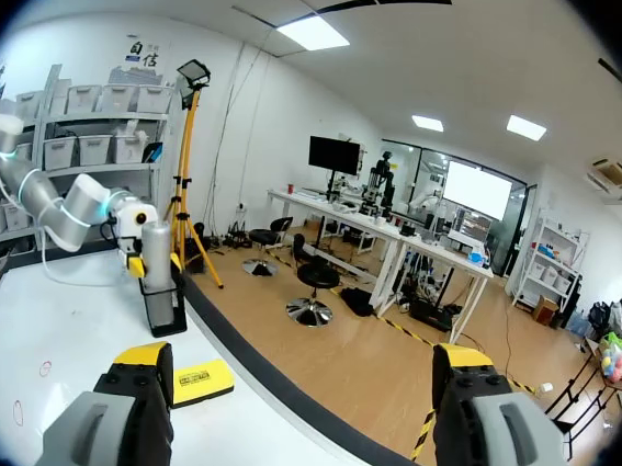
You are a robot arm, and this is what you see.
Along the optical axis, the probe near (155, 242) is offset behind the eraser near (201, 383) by 0.05 m.
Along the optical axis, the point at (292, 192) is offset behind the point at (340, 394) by 1.53 m.
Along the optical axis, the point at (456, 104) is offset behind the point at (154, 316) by 2.28 m.
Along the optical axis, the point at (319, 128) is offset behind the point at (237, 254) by 1.15 m.
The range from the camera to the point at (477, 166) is 4.15 m.
